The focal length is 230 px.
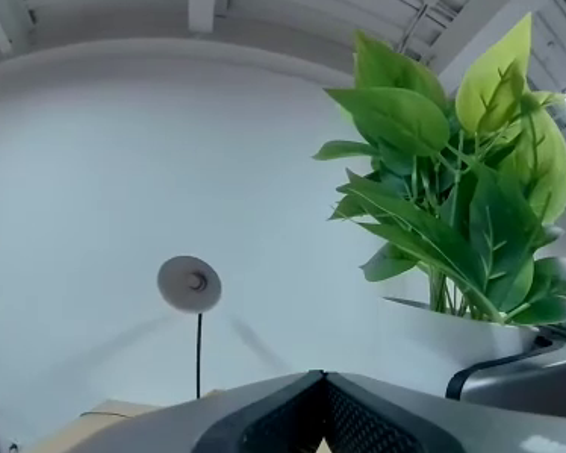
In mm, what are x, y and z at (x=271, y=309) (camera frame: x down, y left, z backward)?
(318, 49, -842)

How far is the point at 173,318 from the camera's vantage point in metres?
0.762

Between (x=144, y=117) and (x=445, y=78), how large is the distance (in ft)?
6.020

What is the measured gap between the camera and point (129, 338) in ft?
2.305

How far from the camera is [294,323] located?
0.836m

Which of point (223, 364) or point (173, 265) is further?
point (223, 364)

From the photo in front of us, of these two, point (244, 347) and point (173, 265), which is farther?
point (244, 347)

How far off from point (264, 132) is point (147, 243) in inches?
28.96

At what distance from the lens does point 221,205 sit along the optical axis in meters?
0.961

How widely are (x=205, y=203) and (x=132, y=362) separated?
667mm

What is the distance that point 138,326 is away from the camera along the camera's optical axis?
28.58 inches

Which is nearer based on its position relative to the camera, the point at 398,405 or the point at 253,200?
the point at 398,405

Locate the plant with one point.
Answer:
(468, 211)

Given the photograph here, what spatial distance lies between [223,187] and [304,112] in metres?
0.655

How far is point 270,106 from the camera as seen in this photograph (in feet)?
3.994

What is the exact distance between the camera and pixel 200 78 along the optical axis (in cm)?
120.3

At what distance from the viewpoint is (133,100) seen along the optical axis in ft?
3.515

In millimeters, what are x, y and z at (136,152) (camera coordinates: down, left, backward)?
(-349, 660, -973)
